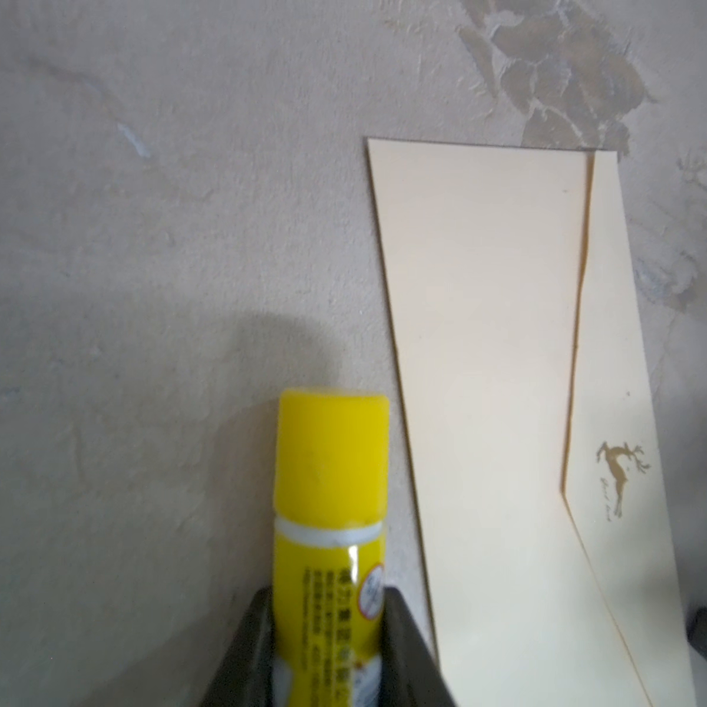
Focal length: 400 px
**Would you say the capped yellow glue stick at x=330, y=478 is less than 1 cm from the gripper's fingertips?**
No

